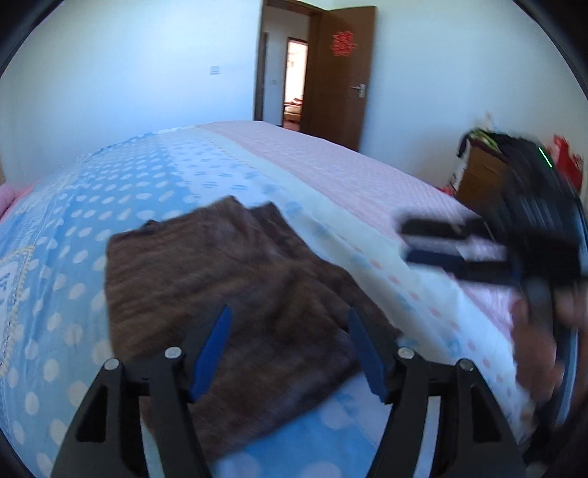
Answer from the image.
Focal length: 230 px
Q1. distance from pixel <106, 243> to pixel <343, 349>?
[a] 62 cm [b] 37 cm
A1. [b]

Q2. How far does pixel <338, 161> lie from the point of view of this shot?
[a] 62 cm [b] 102 cm
A2. [a]

Q3. What is the Euclidean distance between pixel <389, 100> and pixel <338, 161>?
[a] 126 cm [b] 178 cm
A3. [b]

